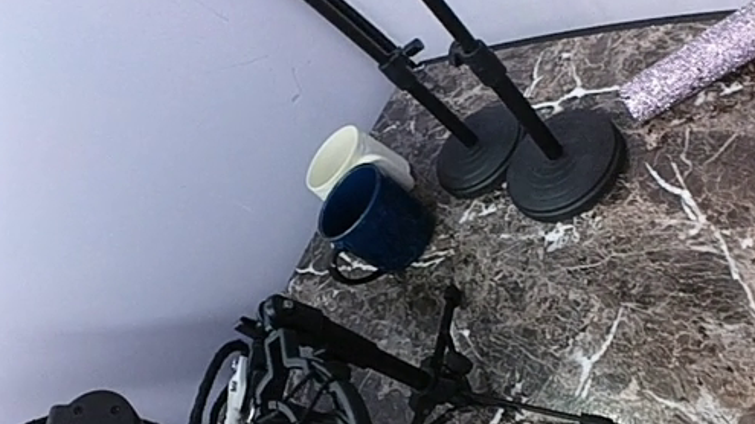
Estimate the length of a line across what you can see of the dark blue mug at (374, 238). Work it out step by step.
Real span ≈ 11.2 cm
Endpoints: (330, 193), (404, 268)
Apparent span = √((404 - 330)² + (268 - 193)²) = 105 px
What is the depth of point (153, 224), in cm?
65.0
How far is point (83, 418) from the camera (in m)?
0.27
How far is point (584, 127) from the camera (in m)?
0.42
